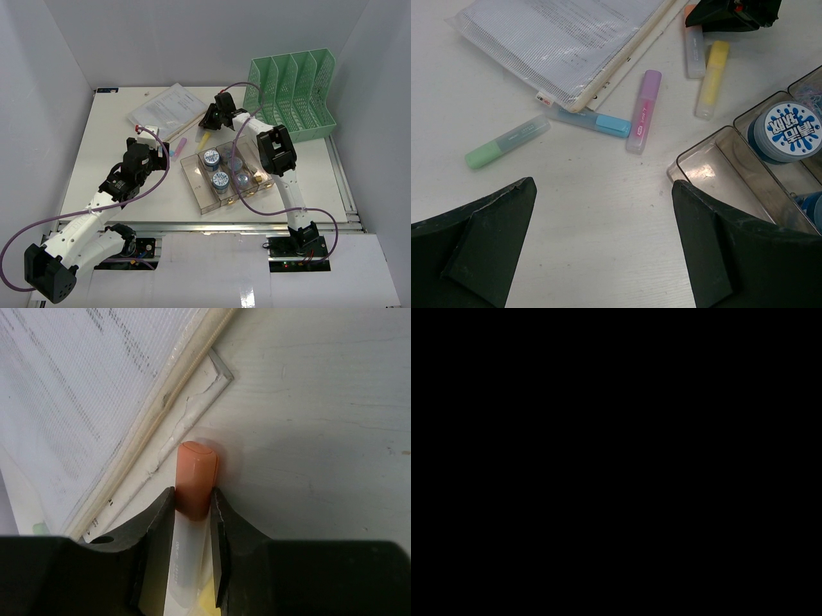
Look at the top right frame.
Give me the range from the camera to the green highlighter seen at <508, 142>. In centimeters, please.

The depth is 33.4 cm.

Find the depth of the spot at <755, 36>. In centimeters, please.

37.5 cm, roughly.

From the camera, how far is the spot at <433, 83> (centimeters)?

About 37.6 cm from the camera.

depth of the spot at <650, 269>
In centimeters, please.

Roughly 29.9 cm.

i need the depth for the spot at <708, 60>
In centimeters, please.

Looks like 36.0 cm.

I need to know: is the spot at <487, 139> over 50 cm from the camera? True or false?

False

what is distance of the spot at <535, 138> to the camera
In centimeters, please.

Around 34.8 cm.

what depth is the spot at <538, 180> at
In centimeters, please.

Roughly 33.2 cm.

